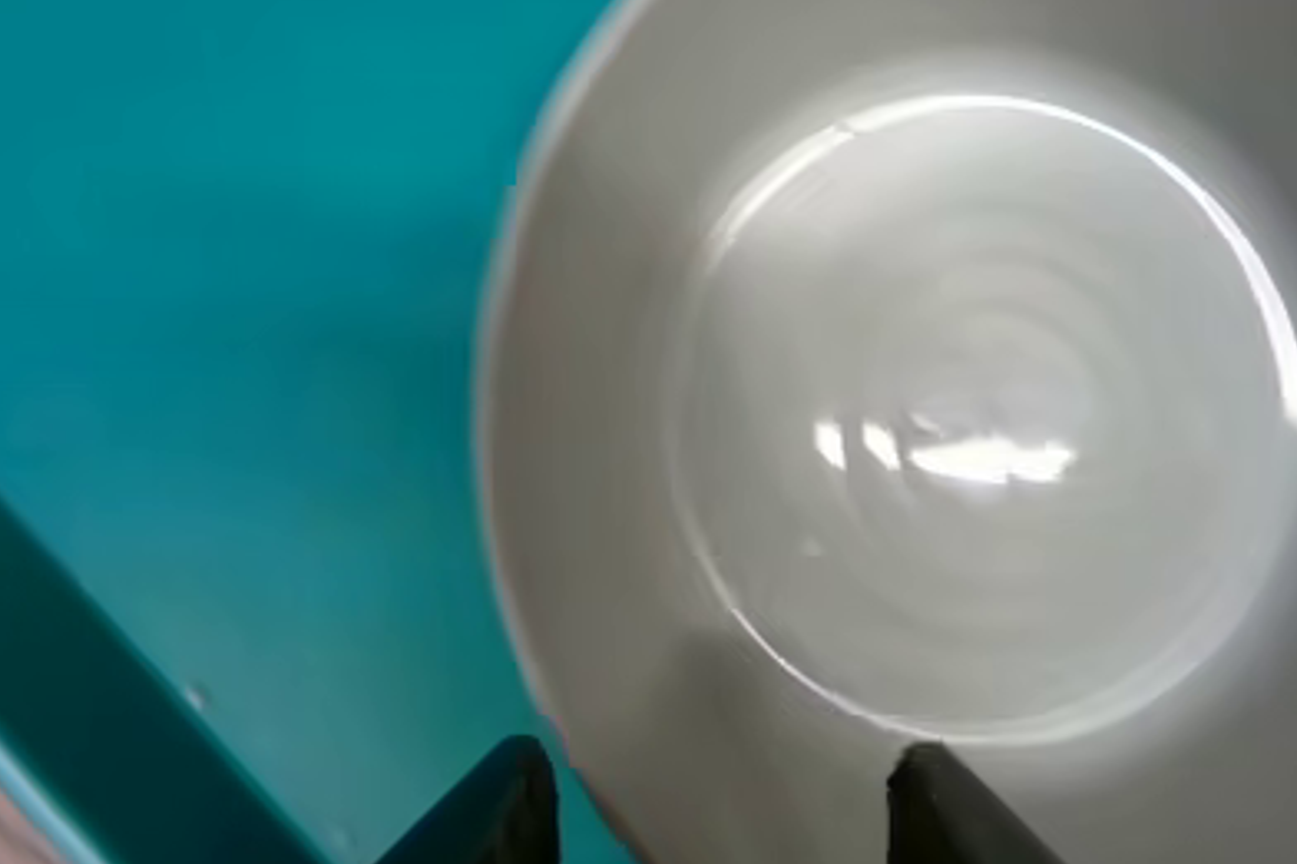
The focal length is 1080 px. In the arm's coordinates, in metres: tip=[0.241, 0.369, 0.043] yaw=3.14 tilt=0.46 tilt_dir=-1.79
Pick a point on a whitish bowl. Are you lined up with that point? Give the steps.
Whitish bowl: at (994, 445)
Where the gripper would land: (688, 704)
Error right in the image: about 0.037 m
Error up in the image: about 0.031 m
Image right, in the arm's axes = (cos(yaw), sin(yaw)) = (cos(3.14), sin(3.14)) = (-1.000, 0.002)
Image up, in the arm's axes = (-sin(yaw), cos(yaw)) = (-0.002, -1.000)
Move = error right * image right + error up * image up = 0.037 * (-1.000, 0.002) + 0.031 * (-0.002, -1.000) = (-0.037, -0.031) m
Target = tip + move = (0.241, 0.369) + (-0.037, -0.031) = (0.204, 0.338) m
Length of the move = sqrt((-0.037)^2 + (-0.031)^2) = 0.048 m
Lined up (within 0.02 m)? 0.048 >= 0.02, so no
